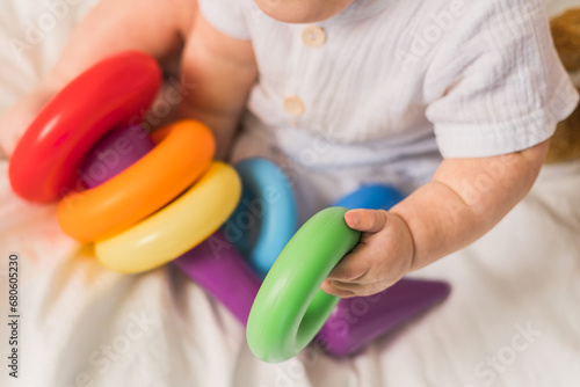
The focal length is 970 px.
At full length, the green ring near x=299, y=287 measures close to 9.0 centimetres.
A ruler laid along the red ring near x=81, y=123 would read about 11.6 centimetres.
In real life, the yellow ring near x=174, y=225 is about 9.6 centimetres long.
